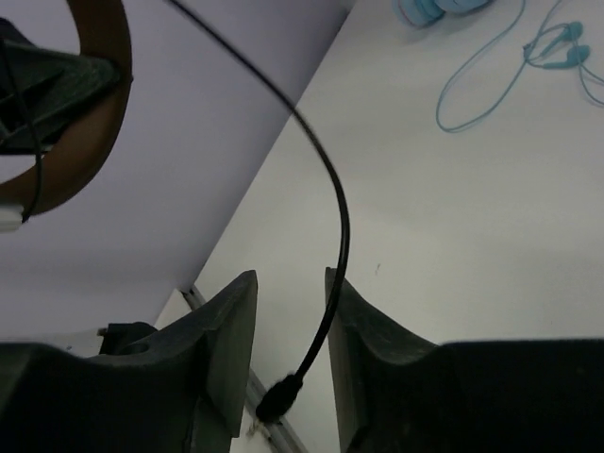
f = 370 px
(1) How much approach distance remains between the fingertips and the brown headband seen at <82, 148>? A rough figure will do.
Solution: ~11 centimeters
(2) The brown headband seen at <82, 148>: left or right of the hand?
Solution: Left
